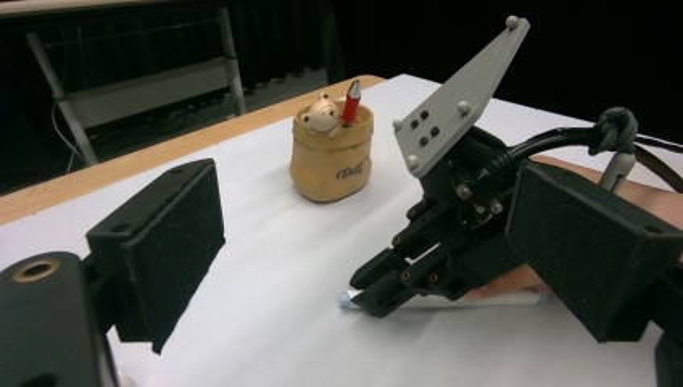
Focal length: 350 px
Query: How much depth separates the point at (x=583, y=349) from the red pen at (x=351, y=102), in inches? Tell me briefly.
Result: Just about 2.4 inches.
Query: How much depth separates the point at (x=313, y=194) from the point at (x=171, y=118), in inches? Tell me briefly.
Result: Just about 70.2 inches.
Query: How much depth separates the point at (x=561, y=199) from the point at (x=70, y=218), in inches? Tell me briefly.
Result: Just about 10.0 inches.
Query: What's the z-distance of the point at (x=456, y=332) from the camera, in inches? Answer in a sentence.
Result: The camera is 9.2 inches from the point at (x=456, y=332).
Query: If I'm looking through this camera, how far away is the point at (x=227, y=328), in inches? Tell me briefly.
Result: Looks like 9.4 inches.
